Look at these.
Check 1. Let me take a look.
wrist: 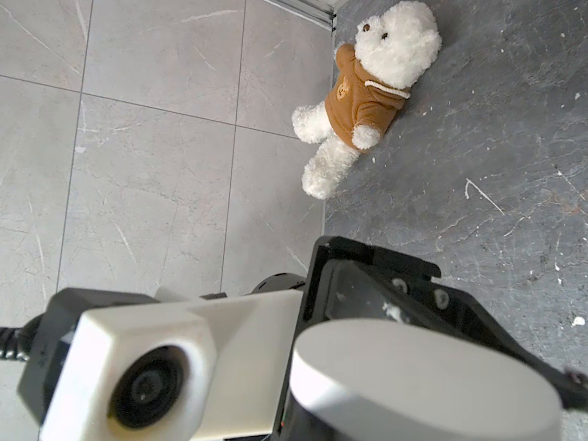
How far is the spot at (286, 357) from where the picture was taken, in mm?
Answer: 150 mm
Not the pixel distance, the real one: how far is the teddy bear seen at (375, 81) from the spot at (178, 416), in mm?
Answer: 488 mm
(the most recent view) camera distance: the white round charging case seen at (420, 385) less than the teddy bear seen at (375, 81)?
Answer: Yes
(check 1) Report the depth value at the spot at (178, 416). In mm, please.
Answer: 109 mm
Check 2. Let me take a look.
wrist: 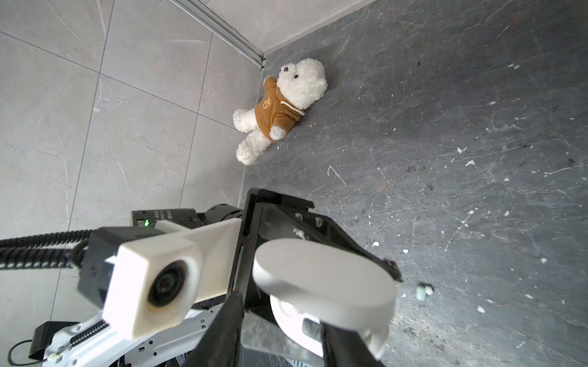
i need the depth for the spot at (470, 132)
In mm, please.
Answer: 331 mm
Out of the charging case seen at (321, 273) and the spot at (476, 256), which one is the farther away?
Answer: The spot at (476, 256)
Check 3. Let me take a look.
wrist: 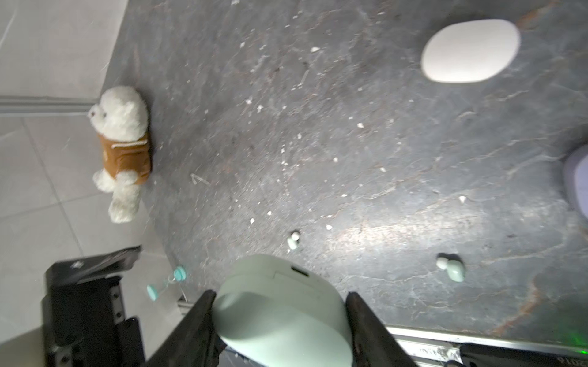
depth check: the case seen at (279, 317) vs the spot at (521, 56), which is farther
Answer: The spot at (521, 56)
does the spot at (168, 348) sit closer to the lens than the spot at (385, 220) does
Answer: Yes
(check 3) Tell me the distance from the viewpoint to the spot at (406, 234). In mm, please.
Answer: 251 mm
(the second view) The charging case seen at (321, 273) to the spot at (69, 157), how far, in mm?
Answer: 674 mm
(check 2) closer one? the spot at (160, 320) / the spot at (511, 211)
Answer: The spot at (160, 320)
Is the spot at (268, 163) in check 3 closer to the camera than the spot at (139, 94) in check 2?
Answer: Yes
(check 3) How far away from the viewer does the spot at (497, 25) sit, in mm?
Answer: 154 mm
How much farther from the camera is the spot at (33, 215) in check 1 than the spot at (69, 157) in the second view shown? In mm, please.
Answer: 128 mm
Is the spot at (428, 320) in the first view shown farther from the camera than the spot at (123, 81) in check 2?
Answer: No
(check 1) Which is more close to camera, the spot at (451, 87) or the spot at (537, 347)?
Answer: The spot at (537, 347)
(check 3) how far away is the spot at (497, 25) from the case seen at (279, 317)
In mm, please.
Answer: 239 mm
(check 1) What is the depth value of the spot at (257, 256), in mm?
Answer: 787 mm
